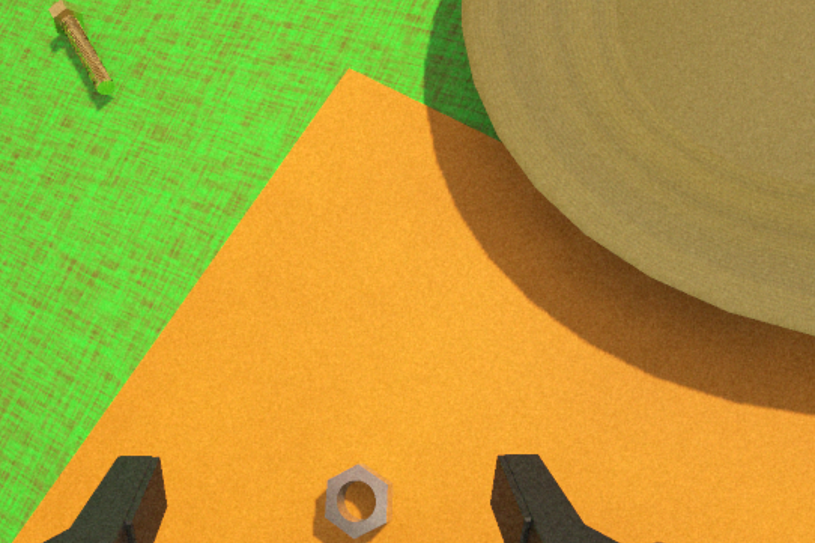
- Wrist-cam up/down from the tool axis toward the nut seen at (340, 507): Down.
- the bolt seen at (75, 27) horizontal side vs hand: Left.
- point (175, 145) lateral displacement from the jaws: 6 centimetres to the left.
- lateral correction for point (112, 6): 10 centimetres to the left.
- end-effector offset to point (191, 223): 5 centimetres to the left; 3 centimetres up; 11 centimetres forward.
